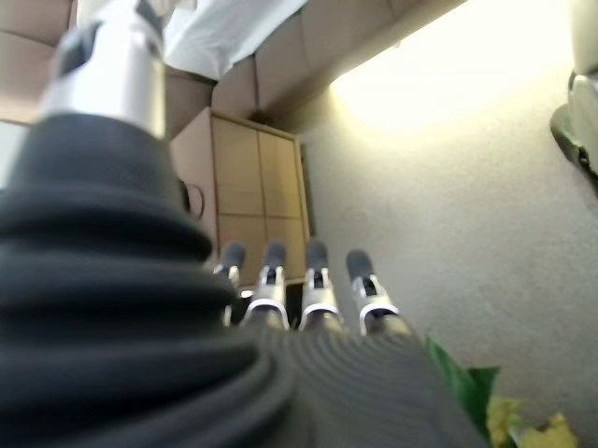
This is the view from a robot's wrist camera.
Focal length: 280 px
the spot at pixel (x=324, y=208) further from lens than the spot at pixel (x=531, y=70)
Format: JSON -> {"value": true}
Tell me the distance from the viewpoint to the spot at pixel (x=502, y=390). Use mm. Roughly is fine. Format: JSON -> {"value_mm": 586}
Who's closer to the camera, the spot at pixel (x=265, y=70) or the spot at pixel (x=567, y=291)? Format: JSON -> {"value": "spot at pixel (x=567, y=291)"}
